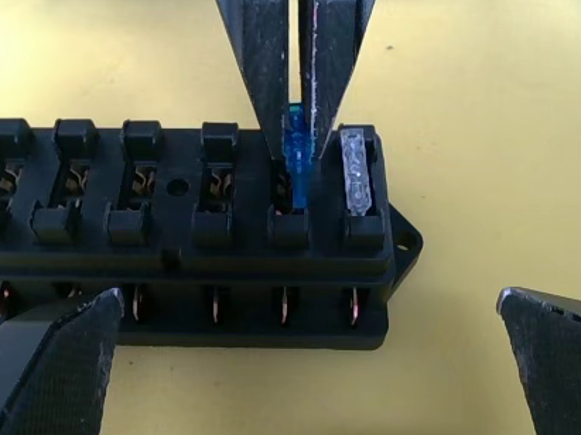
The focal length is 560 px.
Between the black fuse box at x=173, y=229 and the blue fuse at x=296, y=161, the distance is 28 millimetres.
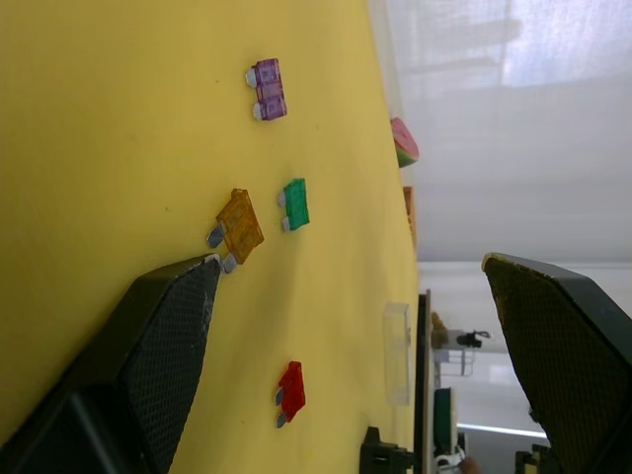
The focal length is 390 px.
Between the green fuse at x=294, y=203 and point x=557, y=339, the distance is 100 millimetres.
